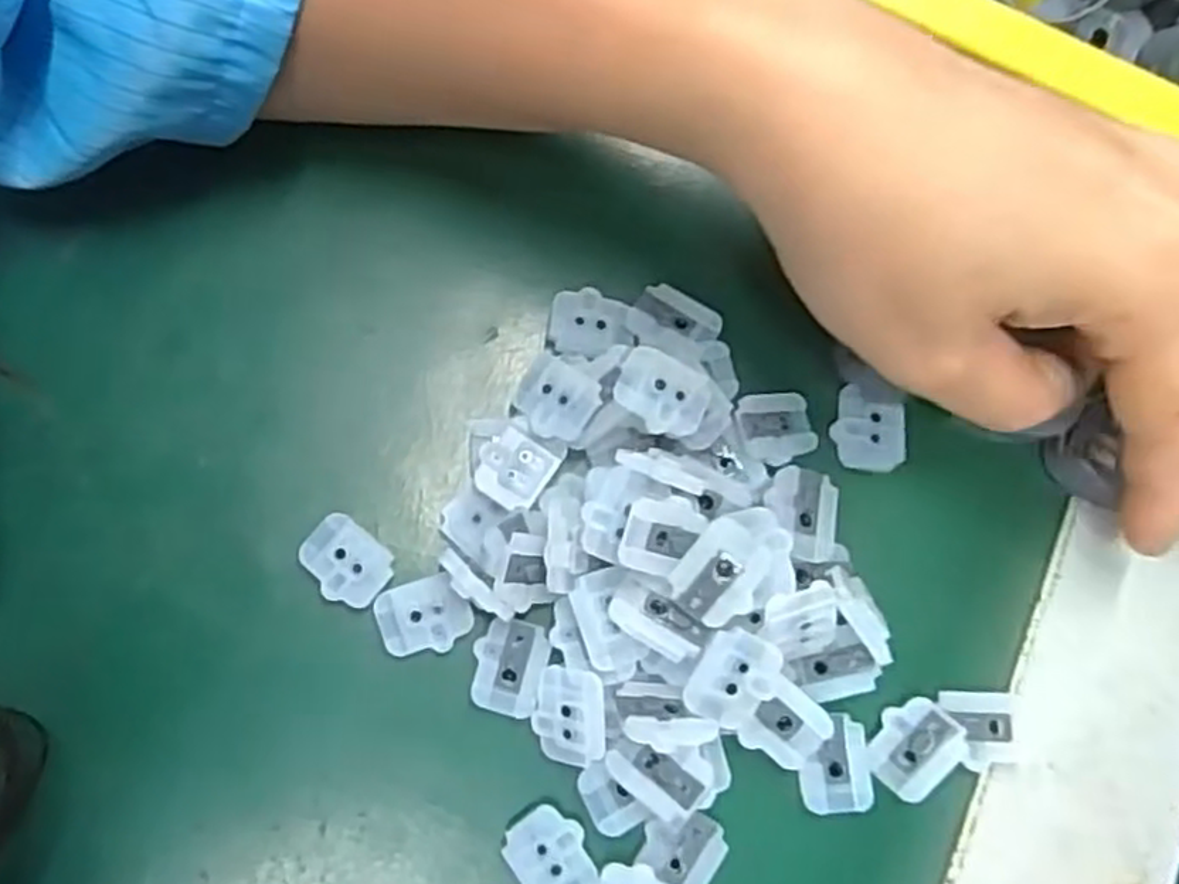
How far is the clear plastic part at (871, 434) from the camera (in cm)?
22.5
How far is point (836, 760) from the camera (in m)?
0.21
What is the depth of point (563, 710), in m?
0.20
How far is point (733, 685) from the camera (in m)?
0.20
